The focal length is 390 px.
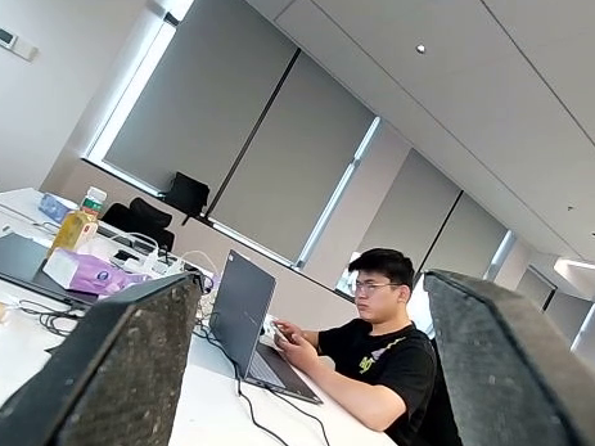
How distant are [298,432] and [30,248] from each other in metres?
0.743

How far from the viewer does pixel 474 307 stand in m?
0.074

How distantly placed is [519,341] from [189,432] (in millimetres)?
579

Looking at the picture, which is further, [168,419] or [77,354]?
[168,419]

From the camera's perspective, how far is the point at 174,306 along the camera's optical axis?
3.37 inches

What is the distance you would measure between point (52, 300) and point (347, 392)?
731 mm

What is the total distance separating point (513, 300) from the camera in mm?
72

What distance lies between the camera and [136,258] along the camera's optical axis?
1.335 m

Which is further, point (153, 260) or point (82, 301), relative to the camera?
point (153, 260)

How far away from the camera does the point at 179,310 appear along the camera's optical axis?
3.48 inches

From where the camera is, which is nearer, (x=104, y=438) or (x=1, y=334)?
(x=104, y=438)

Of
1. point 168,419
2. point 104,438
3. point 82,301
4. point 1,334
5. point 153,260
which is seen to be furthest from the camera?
point 153,260

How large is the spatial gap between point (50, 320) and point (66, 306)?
0.082 meters

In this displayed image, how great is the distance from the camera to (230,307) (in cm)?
99.0

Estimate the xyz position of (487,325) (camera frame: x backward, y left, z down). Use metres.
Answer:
(-0.069, -0.035, 0.019)

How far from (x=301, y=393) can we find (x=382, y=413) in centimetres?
22.8

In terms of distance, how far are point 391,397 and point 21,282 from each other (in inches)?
34.66

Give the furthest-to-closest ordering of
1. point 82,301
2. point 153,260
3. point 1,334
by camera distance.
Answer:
1. point 153,260
2. point 82,301
3. point 1,334

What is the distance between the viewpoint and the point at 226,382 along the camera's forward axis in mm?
784

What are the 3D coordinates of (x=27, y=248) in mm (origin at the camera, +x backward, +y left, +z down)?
(-919, 627, 62)

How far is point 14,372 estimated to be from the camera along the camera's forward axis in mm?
474

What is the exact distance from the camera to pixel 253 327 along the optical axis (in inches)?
33.65

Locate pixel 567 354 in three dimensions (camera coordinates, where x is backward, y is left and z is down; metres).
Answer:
(-0.060, -0.043, 0.021)
